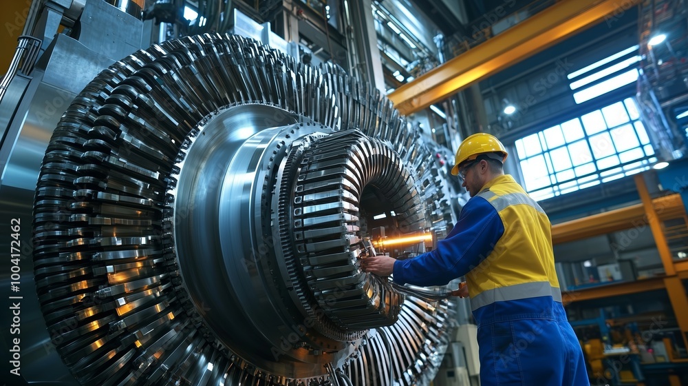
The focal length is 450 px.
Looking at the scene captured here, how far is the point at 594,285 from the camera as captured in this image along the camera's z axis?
1083 cm

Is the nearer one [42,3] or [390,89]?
[42,3]

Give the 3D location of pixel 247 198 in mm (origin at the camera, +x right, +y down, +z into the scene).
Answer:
(-339, 18, 1583)

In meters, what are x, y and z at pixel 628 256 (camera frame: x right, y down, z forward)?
(8.55, 1.91, 13.56)

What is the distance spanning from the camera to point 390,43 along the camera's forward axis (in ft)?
20.3

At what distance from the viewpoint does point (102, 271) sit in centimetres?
128

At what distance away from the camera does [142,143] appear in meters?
1.43

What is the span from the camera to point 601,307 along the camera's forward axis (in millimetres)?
11617

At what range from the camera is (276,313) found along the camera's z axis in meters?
1.55

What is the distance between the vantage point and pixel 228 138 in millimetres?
1760

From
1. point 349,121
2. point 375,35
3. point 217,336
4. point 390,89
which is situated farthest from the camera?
point 390,89

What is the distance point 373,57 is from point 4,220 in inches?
132

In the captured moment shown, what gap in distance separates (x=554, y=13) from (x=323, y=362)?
15.6 feet

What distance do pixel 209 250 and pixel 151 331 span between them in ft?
1.06

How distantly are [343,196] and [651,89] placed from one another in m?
9.11

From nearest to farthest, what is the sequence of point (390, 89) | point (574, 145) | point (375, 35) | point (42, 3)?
point (42, 3) → point (375, 35) → point (390, 89) → point (574, 145)

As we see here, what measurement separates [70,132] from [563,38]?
5.21 m

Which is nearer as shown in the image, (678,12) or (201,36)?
(201,36)

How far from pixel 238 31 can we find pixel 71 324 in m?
1.73

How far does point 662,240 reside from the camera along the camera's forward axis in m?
8.76

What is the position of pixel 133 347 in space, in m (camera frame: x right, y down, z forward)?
(-0.61, 0.45, 1.31)

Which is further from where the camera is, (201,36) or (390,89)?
(390,89)

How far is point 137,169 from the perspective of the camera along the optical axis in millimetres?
1405
